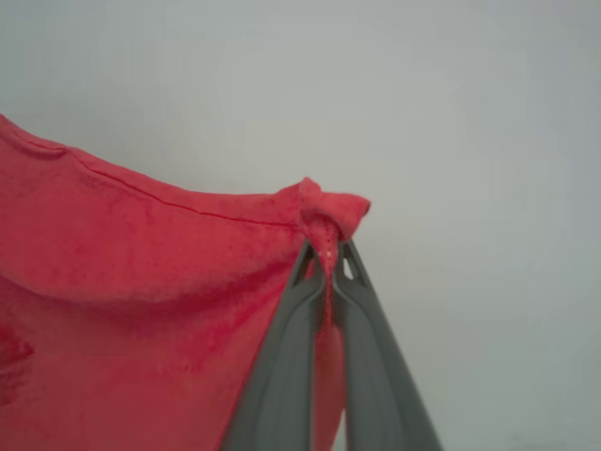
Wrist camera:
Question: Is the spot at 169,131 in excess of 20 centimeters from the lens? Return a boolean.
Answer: true

